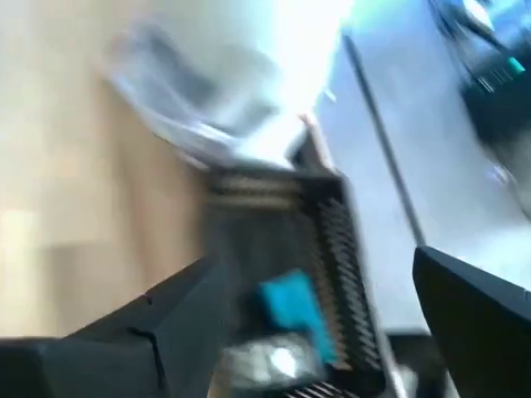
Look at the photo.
Input: Is the teal block at pixel (291,304) on the gripper's right or left side?
[A] left [B] right
Output: [A]
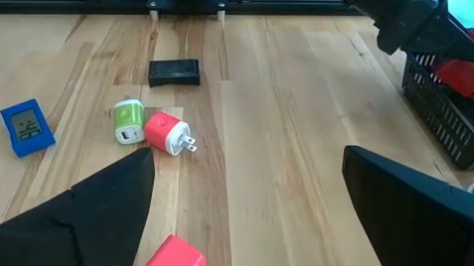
Input: Is the red block at pixel (163,133) on the gripper's right or left side?
[A] right [B] left
Output: [B]
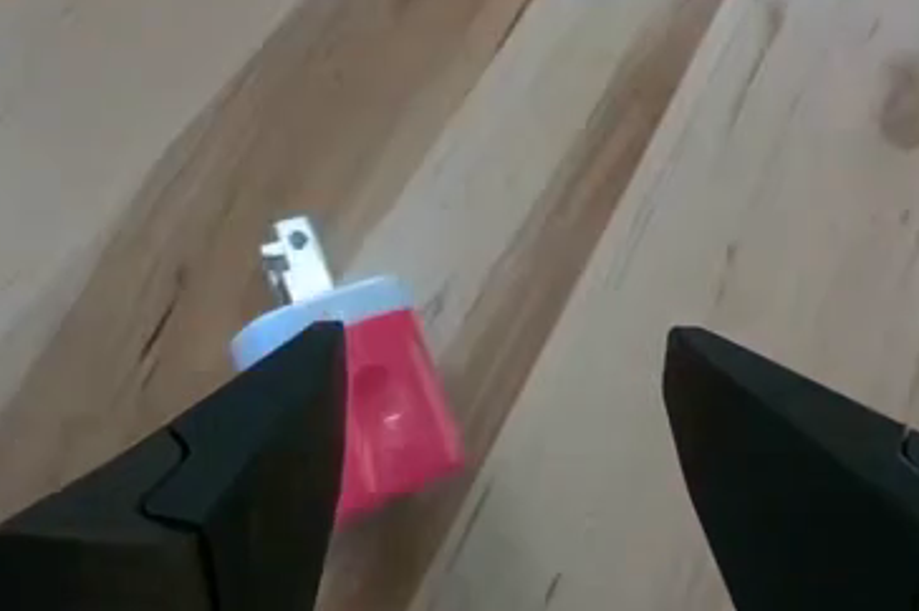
Input: Is the small red block at pixel (382,417) on the gripper's right or left side?
[A] right [B] left
Output: [B]
